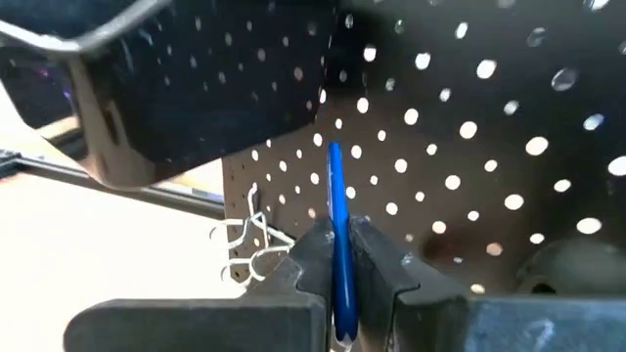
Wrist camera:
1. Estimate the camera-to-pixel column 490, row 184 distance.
139 mm
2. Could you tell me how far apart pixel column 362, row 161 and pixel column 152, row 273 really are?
275 mm
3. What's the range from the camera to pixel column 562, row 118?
117 mm
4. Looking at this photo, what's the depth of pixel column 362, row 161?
174 mm
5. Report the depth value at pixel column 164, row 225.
403 mm
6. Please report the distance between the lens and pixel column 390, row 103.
154 mm
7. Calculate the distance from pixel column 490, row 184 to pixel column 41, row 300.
383 mm
